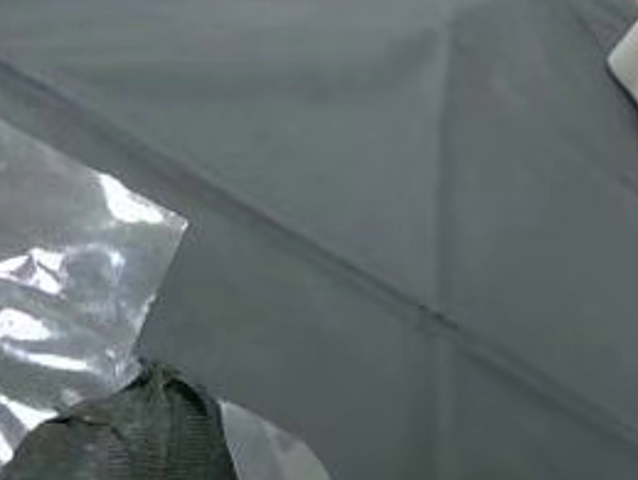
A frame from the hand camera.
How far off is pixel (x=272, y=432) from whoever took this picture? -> I'd estimate 20.2 cm.
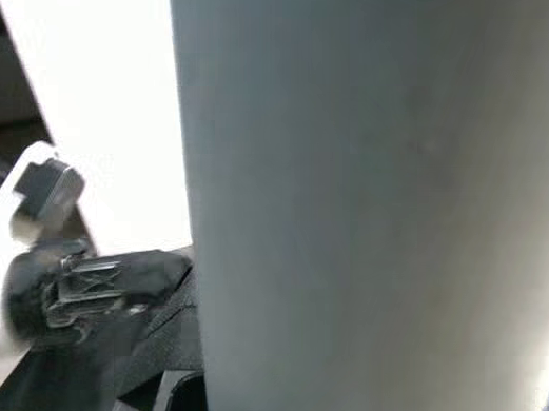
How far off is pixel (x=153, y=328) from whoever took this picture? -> I'd estimate 7.9 cm.
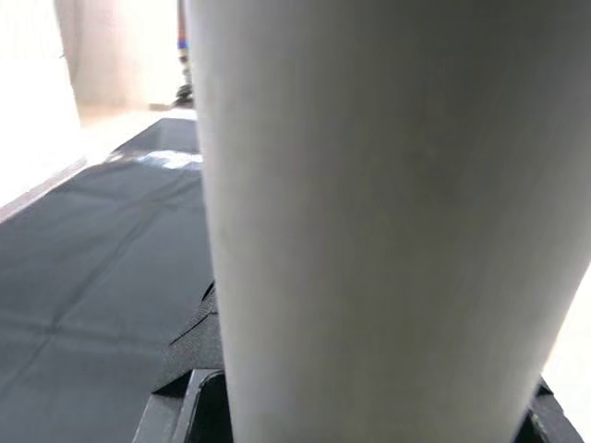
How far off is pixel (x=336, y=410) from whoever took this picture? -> I'd estimate 5.8 cm.
